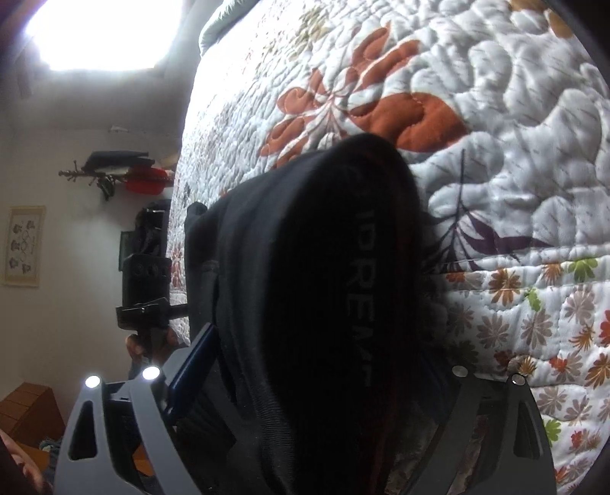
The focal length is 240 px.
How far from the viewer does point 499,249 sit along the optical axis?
6.1 cm

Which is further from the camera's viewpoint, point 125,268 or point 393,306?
point 125,268

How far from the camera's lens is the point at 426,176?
0.260 ft

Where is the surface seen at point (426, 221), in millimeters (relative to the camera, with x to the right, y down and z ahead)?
(49, -15, 85)

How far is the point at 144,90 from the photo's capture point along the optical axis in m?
1.518

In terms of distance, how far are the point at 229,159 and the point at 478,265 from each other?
10.92 inches

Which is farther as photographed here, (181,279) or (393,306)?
(181,279)

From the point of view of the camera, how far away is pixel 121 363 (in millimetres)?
1789

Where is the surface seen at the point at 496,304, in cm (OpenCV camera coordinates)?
(6.9, 1.7, 6.1)

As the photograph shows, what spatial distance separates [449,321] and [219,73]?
0.869m

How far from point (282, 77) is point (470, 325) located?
221 millimetres

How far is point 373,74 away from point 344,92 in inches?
0.79

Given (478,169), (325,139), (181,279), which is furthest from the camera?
(181,279)

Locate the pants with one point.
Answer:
(317,274)

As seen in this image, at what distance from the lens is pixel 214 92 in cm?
56.2

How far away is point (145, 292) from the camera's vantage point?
30.5 centimetres

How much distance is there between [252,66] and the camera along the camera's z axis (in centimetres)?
24.9

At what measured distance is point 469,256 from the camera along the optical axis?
0.233ft
